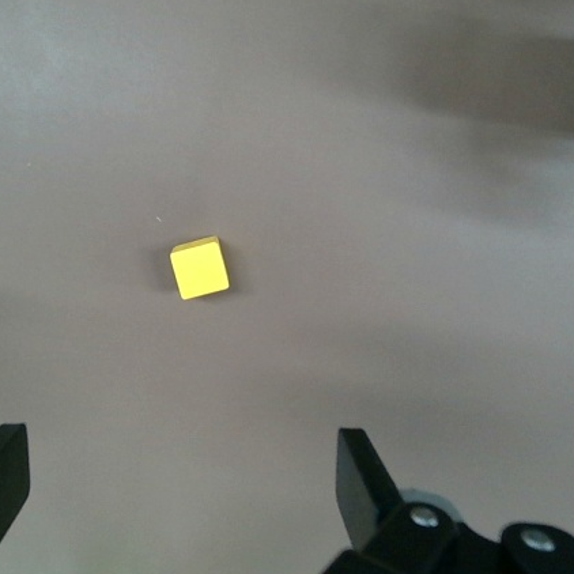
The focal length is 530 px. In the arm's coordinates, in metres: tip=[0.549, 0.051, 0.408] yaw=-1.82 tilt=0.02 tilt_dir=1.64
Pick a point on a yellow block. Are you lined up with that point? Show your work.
Yellow block: at (199, 264)
Going straight down, the gripper lands at: (215, 264)
Gap right in the image ≈ -0.016 m
Gap up in the image ≈ 0.000 m
Image right, in the arm's axes = (cos(yaw), sin(yaw)) = (cos(-1.82), sin(-1.82)) = (-0.247, -0.969)
Image up, in the arm's axes = (-sin(yaw), cos(yaw)) = (0.969, -0.247)
Move = gap right × image right + gap up × image up = -0.016 × (-0.247, -0.969) + 0.000 × (0.969, -0.247) = (0.004, 0.016) m
Target = tip + move = (0.549, 0.051) + (0.004, 0.016) = (0.553, 0.067) m
Length of the move = √(0.004² + 0.016²) = 0.016 m
Lined up (within 0.02 m)? 0.016 < 0.02, so yes
